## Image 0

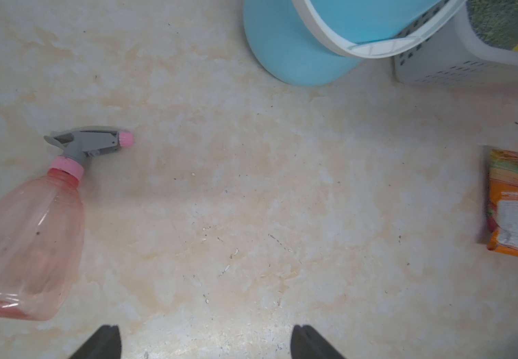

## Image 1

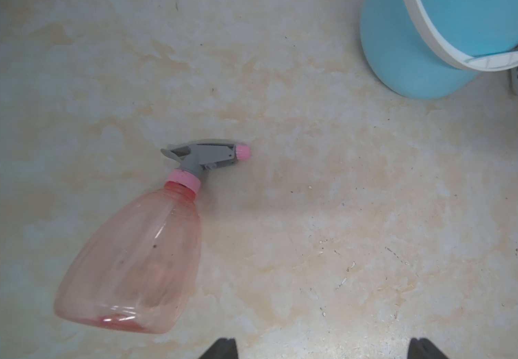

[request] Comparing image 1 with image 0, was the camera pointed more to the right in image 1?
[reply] No.
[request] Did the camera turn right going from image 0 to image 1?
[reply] No.
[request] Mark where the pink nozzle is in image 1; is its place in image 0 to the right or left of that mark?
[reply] Left.
